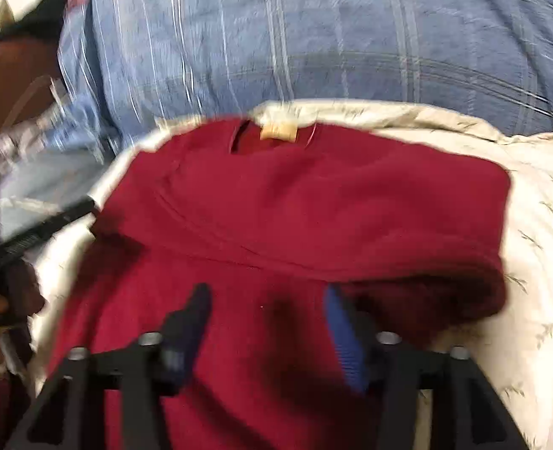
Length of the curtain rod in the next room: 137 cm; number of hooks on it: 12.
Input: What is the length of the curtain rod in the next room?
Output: The curtain rod is 137 cm long.
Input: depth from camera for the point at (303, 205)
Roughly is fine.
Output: Roughly 195 millimetres.
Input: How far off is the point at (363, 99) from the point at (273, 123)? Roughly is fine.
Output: Around 115 millimetres, point to point.
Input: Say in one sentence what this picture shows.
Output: A dark red garment lies partly folded over on a cream patterned cloth, with two black gripper fingers in front of it and blue denim-like fabric behind.
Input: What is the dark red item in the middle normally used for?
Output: It looks like a piece of clothing, which is normally worn on the body.
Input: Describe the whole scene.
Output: A dark red piece of clothing is spread on a cream cloth with a leafy pattern, and part of it is folded over. Behind it is blue, denim-like fabric with pale stitched lines. Black gripper parts reach in from the bottom, and another dark device is partly visible at the left edge.
